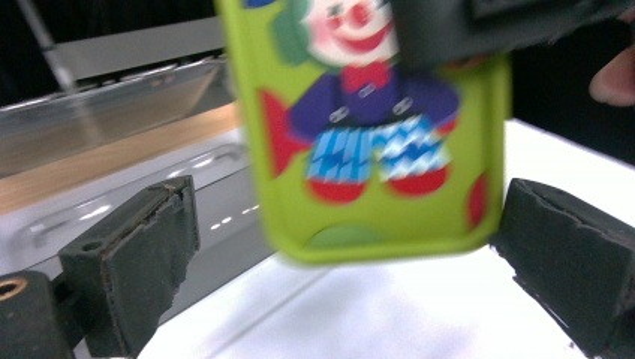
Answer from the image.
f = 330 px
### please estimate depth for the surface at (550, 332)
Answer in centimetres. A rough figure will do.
It's roughly 22 centimetres from the lens.

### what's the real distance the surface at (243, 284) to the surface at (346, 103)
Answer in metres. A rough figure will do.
About 0.20 metres, straight-line.

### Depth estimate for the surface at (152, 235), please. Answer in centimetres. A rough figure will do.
Depth: 7 centimetres.

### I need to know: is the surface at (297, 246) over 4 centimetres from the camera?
yes

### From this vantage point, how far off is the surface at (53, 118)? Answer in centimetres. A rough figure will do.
It's roughly 26 centimetres from the lens.

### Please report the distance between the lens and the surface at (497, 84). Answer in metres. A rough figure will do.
0.08 metres from the camera.

